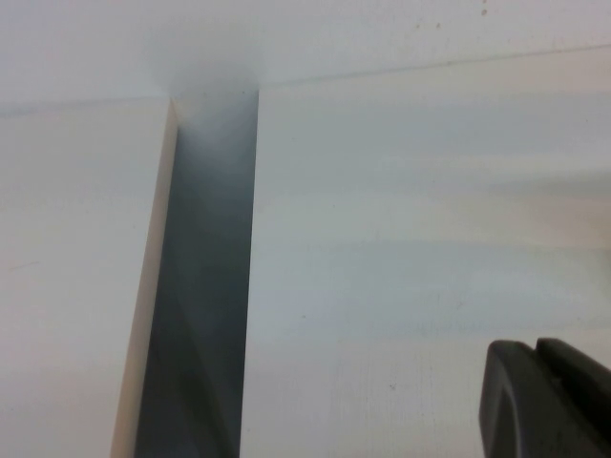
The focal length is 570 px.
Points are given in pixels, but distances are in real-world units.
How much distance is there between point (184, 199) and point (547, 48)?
44.1 cm

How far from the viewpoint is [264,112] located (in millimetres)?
563

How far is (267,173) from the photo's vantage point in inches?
18.73

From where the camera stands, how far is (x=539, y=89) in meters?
0.535

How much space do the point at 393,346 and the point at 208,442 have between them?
791 millimetres

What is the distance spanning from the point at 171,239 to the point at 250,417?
0.494 metres

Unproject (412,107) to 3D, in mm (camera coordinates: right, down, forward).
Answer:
(102, -120, 536)

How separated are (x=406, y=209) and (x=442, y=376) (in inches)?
5.77

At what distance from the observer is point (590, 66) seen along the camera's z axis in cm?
56.1

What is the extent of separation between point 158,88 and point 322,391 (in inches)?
17.14

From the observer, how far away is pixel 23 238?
1.463 ft

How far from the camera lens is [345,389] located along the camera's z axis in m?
0.302

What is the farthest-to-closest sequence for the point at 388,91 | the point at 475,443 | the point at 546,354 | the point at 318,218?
the point at 388,91 → the point at 318,218 → the point at 475,443 → the point at 546,354

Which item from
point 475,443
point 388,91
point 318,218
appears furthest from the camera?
point 388,91

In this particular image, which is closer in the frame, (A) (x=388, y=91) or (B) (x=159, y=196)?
(B) (x=159, y=196)

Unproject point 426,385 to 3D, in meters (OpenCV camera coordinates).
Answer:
(0.064, 0.077, 0.300)

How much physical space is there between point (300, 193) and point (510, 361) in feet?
1.161

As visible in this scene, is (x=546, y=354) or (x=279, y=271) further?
(x=279, y=271)

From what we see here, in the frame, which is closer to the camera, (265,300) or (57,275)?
(265,300)

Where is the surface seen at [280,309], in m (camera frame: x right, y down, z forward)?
(-0.014, 0.045, 0.351)

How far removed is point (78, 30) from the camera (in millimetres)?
586

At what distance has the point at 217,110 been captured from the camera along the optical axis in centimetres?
64.1

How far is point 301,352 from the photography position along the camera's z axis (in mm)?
324
